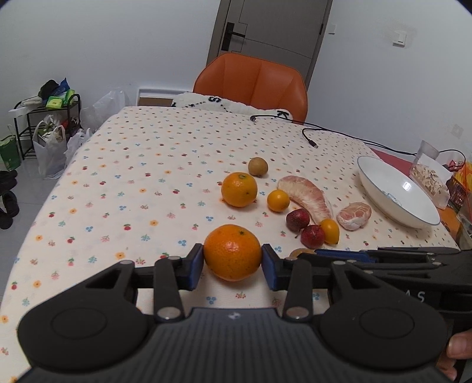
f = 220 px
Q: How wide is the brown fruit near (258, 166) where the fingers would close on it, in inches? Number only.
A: 1.1
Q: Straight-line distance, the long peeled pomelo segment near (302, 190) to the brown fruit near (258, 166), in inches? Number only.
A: 2.6
